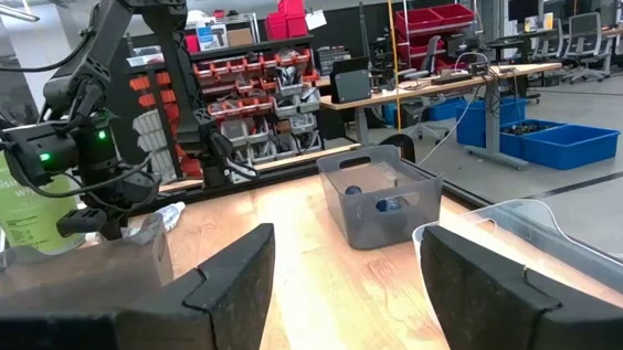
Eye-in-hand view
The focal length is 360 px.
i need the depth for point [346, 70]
223.0 centimeters
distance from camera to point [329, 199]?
57.3 centimeters
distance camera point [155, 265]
41.4 centimeters
